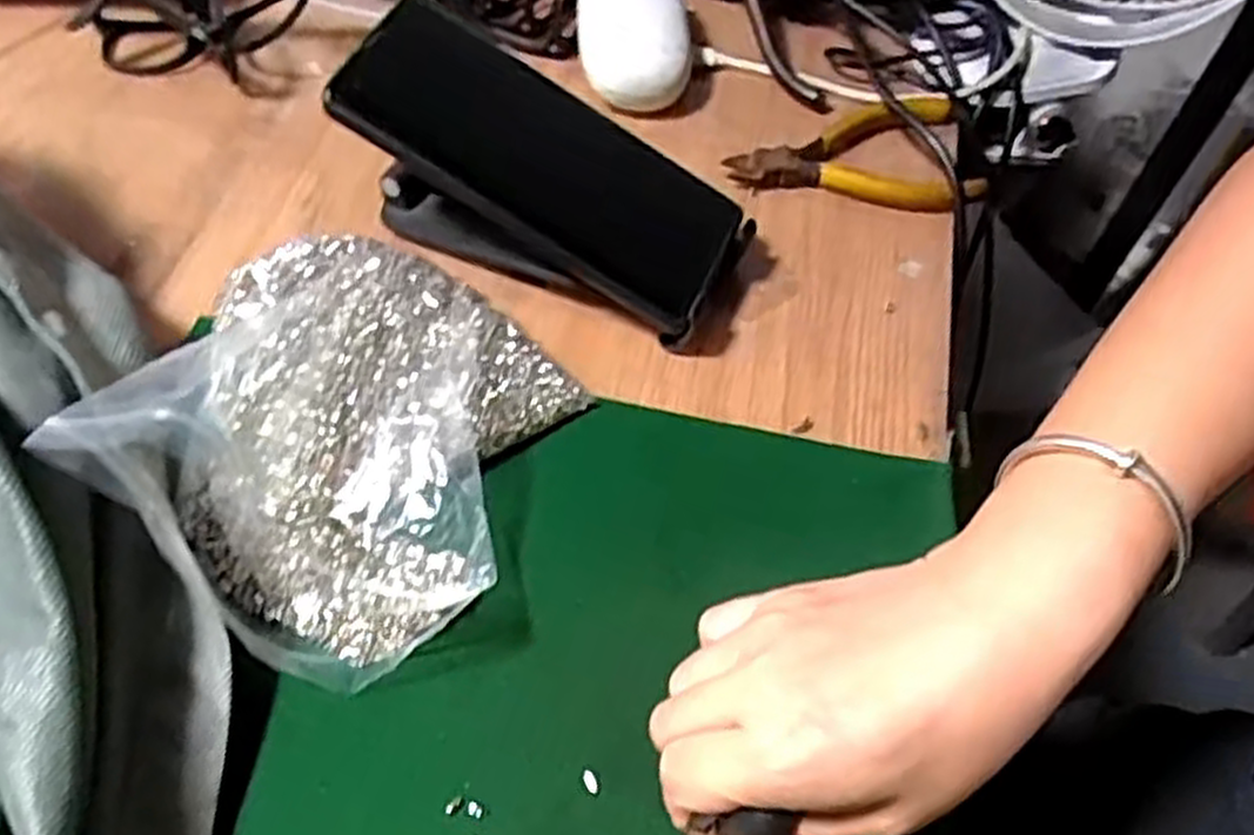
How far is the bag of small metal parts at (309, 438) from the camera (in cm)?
33.8
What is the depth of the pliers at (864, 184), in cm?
45.1
